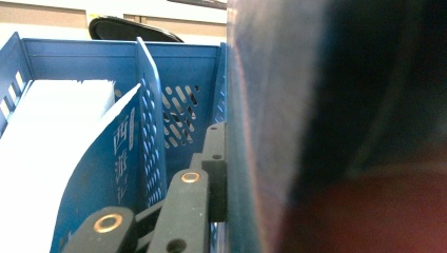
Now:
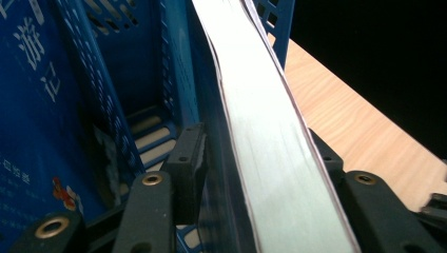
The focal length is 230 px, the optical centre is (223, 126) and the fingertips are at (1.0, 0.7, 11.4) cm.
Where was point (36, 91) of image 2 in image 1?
[113, 198]
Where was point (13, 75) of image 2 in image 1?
[105, 192]
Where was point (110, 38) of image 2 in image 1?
[169, 150]
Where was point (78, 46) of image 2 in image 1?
[146, 158]
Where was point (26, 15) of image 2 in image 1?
[125, 147]
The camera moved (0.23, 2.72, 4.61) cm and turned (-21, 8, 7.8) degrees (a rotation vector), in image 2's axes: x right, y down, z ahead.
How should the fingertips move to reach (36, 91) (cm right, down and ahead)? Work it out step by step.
In image 1: (113, 198)
Lens distortion: small
Without the rotation = (113, 198) rotated by (21, -8, -7.8) degrees = (84, 130)
Disparity in x = 84 - 36 = 48 px
Pixels from centre = 84 - 223 = -139 px
Depth = (focal length × move right - pixels from centre × move ahead) / disparity = (230 × 0.23 - (-139) × 4.61) / 48 = (52.9 - (-640.79)) / 48 = 693.69 / 48 = 14.5 cm
Right of the camera ≈ -12.0 cm
Down from the camera ≈ -2.3 cm
From the fingertips = (right, down, depth) - fingertips = (-12.0, -2.3, 14.5) - (1.0, 0.7, 11.4) = (-13.0, -3.0, 3.1) cm
Between the fingers? no
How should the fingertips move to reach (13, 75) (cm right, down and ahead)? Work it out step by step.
In image 1: (105, 192)
Lens distortion: small
Without the rotation = (105, 192) rotated by (21, -8, -7.8) degrees = (73, 126)
Disparity in x = 73 - 13 = 60 px
Pixels from centre = 73 - 223 = -150 px
Depth = (focal length × move right - pixels from centre × move ahead) / disparity = (230 × 0.23 - (-150) × 4.61) / 60 = (52.9 - (-691.5)) / 60 = 744.4 / 60 = 12.4 cm
Right of the camera ≈ -11.5 cm
Down from the camera ≈ -2.8 cm
From the fingertips = (right, down, depth) - fingertips = (-11.5, -2.8, 12.4) - (1.0, 0.7, 11.4) = (-12.5, -3.5, 1.0) cm
Between the fingers? no
